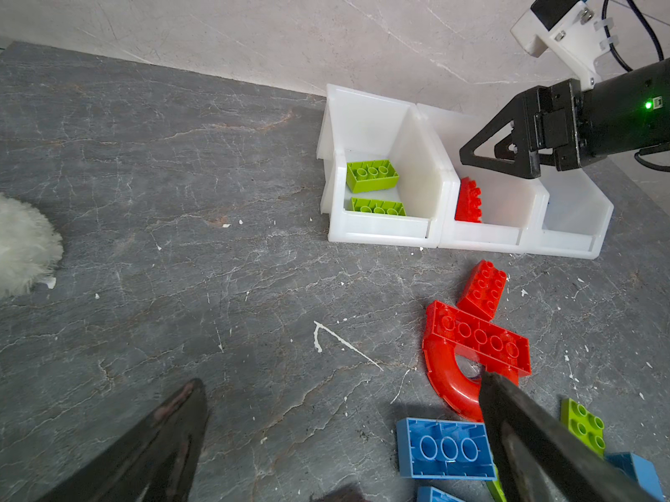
Operator: Counting items across the picture from one side, which side, left or right, should you count from for the blue lego at pixel <444, 448> to be counted before the lime green brick at pixel <586, 426>?
Robot: left
Operator: To push the lime green brick at pixel <586, 426> toward the blue lego at pixel <444, 448>, should I put my hand on the left or right side of the lime green brick at pixel <586, 426>, as seen from the camera?
Robot: right
